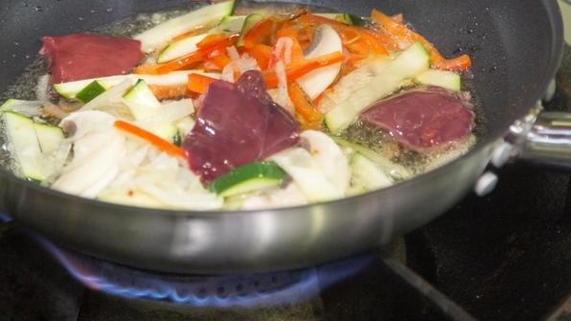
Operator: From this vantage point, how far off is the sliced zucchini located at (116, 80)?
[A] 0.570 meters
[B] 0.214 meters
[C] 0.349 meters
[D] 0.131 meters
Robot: [A]
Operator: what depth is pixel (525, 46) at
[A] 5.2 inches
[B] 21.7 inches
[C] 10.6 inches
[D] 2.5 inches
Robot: [B]
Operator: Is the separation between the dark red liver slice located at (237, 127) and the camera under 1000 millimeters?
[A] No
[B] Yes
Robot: [B]
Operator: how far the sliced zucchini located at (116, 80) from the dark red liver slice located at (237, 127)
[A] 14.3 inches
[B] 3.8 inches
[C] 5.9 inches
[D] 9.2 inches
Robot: [B]
